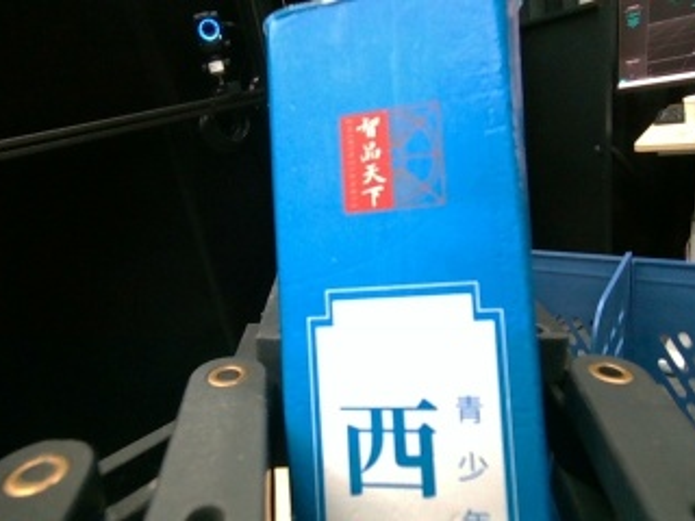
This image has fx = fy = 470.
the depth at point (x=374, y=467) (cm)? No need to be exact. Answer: Approximately 7 cm.
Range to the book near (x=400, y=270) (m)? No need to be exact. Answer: Maybe 0.07 m.
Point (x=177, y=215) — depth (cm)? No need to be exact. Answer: Somewhere near 135 cm.
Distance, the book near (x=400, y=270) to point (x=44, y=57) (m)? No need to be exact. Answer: The distance is about 1.31 m.
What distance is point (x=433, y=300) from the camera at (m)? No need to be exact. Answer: I'd say 0.07 m.
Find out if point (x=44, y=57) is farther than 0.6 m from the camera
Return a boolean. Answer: true
